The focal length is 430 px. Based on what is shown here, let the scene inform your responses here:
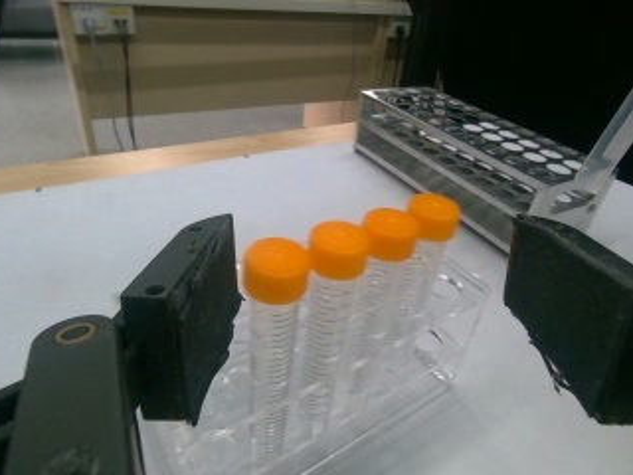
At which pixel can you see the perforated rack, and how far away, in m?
[485,149], 0.361 m

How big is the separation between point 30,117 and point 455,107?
2.58 m

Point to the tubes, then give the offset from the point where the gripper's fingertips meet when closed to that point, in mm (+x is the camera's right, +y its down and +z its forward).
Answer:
(339, 246), offset (-5, 1, 28)

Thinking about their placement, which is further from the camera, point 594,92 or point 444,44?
point 444,44

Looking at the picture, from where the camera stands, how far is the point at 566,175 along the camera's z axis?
33.0 centimetres

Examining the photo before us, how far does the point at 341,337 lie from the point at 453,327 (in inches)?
5.93

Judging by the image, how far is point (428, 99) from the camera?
1.542 feet

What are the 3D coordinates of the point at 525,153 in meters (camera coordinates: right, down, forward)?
(0.178, -0.072, 0.360)

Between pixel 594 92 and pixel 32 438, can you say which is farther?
pixel 594 92

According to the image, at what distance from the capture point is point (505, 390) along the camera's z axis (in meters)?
0.25

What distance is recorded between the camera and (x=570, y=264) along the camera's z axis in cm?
8.1

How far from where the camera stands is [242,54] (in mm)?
1570

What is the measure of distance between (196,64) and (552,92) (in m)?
1.15

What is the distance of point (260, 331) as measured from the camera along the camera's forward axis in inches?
5.57

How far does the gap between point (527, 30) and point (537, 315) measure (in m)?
1.37

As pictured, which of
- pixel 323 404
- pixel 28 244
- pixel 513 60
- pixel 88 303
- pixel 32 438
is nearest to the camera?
pixel 32 438

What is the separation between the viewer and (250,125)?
2517 mm

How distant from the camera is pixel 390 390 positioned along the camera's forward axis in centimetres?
21.3

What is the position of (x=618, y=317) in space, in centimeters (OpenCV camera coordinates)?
(4.9, 1.3, 6.8)
